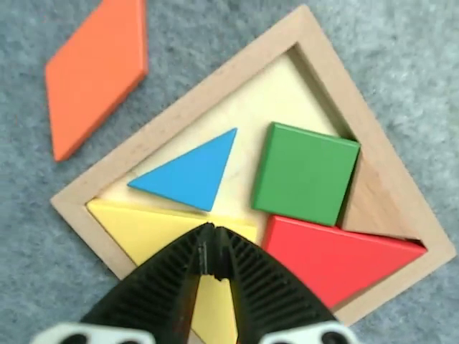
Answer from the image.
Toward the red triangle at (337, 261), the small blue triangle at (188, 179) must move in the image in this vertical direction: down.
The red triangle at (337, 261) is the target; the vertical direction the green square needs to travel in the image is down.
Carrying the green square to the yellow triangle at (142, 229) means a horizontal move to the left in the frame.
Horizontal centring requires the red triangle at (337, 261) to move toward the left.
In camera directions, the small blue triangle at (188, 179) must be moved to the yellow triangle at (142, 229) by 0.7 inches left, 0.8 inches down and 0.1 inches forward.
